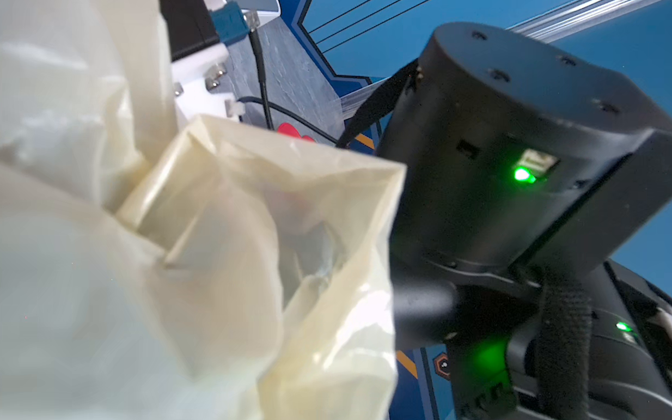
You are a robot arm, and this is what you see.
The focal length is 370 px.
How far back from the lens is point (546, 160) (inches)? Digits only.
4
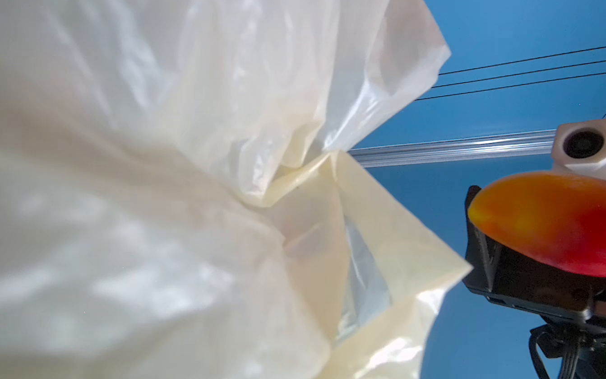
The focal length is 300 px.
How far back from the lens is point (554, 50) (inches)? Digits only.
28
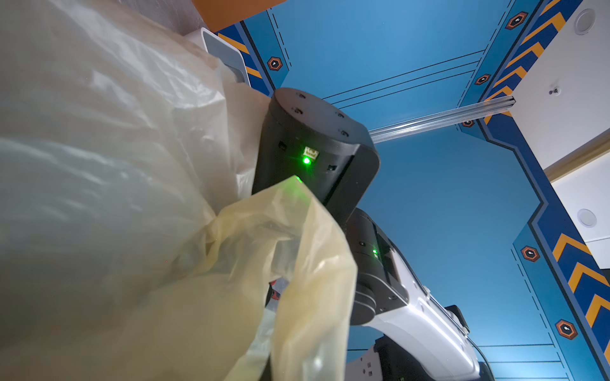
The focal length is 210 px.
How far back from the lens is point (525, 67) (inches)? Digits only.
28
